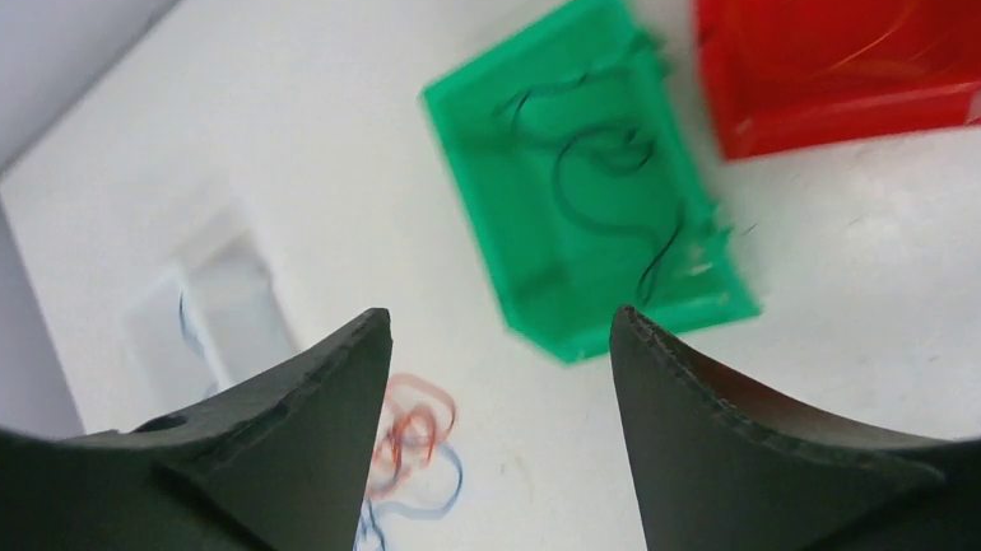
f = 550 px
Input: Am I, at my fingertips, closer than 4.9 inches to the red bin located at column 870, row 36?
Output: no
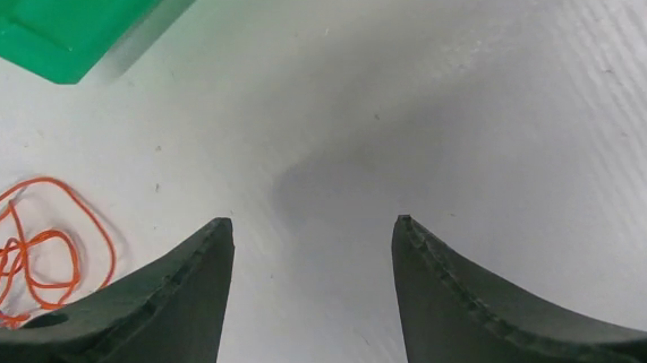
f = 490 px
Input: Am I, at my fingertips, closer than 5 inches to the green bin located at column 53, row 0?
Output: yes
